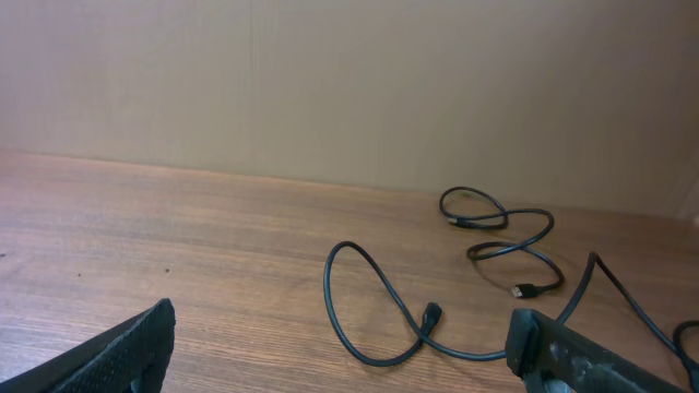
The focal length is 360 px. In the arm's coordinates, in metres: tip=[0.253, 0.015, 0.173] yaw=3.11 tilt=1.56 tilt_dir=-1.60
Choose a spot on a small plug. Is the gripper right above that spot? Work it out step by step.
Small plug: at (525, 290)
Where the gripper would land: below the picture
Offset right in the picture ≈ 0.212 m
Offset up in the picture ≈ 0.239 m
Picture right, in the arm's axes = (cos(yaw), sin(yaw)) = (cos(3.11), sin(3.11)) = (-1.000, 0.032)
Picture up, in the arm's axes = (-sin(yaw), cos(yaw)) = (-0.032, -1.000)
Move = offset right × picture right + offset up × picture up = 0.212 × (-1.000, 0.032) + 0.239 × (-0.032, -1.000) = (-0.220, -0.232) m
Goal = tip + move = (0.253, 0.015) + (-0.220, -0.232) = (0.033, -0.217) m
Length of the move = √((-0.220)² + (-0.232)²) = 0.320 m
Lined up (within 0.02 m)? 0.320 ≥ 0.02, so no
